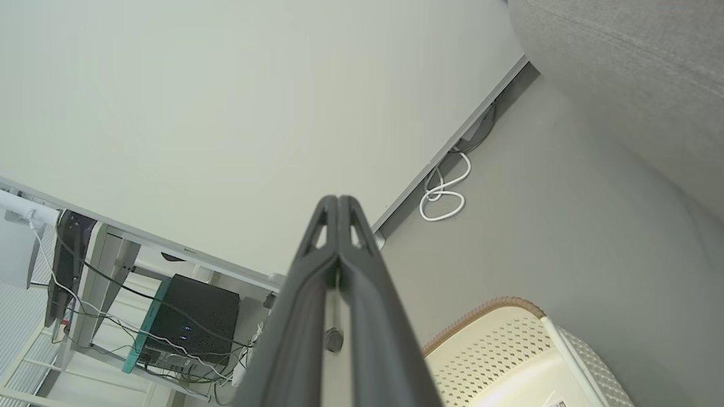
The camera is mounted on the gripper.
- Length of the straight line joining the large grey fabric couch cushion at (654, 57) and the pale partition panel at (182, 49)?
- Straight line: 70.3 cm.
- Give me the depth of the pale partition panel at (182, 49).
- I'd say 60.5 cm.
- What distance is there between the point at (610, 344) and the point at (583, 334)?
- I get 3.6 cm.
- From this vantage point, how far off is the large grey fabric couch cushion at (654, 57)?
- The depth is 20.1 cm.
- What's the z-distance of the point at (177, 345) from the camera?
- I'd estimate 171.5 cm.
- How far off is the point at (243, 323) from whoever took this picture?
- I'd say 198.6 cm.
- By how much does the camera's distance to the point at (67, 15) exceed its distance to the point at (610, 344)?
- Approximately 8.7 cm.
